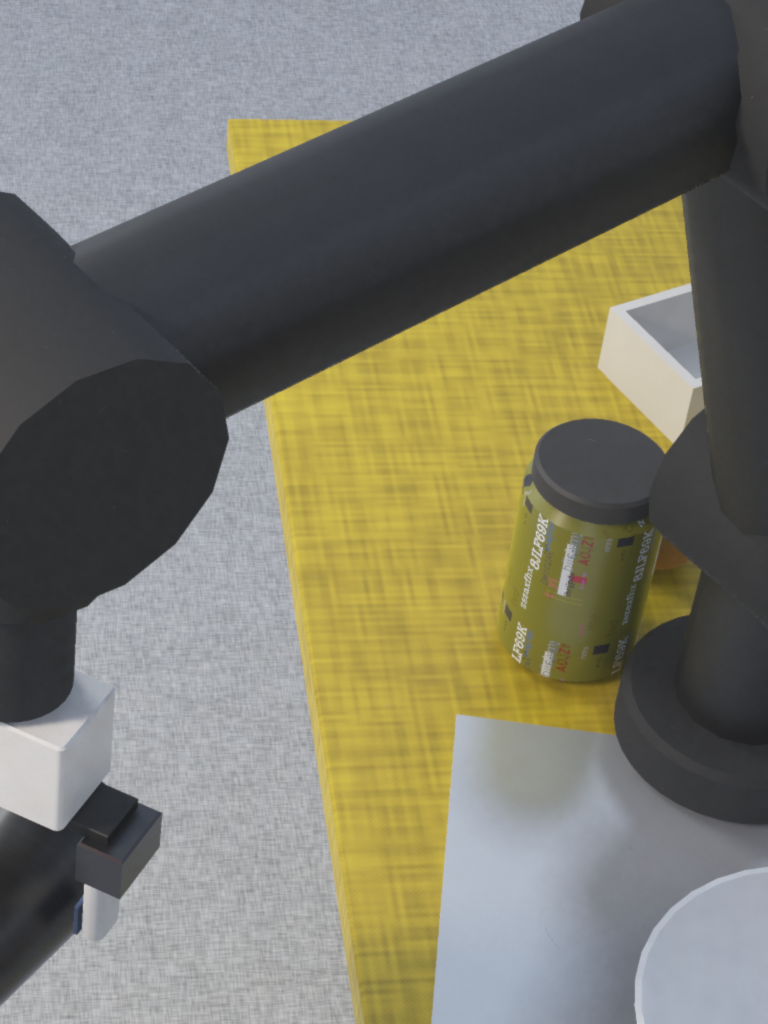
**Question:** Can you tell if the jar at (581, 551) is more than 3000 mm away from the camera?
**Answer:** No.

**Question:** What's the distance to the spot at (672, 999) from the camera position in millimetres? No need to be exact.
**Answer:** 1154 mm.

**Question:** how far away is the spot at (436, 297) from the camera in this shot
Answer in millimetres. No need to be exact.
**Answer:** 871 mm.

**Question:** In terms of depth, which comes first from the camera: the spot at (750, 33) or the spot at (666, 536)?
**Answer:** The spot at (750, 33).

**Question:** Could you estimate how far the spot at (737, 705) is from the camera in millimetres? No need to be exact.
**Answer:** 1258 mm.

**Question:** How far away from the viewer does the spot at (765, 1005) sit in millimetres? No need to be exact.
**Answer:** 1183 mm.

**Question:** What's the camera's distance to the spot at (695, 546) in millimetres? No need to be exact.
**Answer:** 1214 mm.

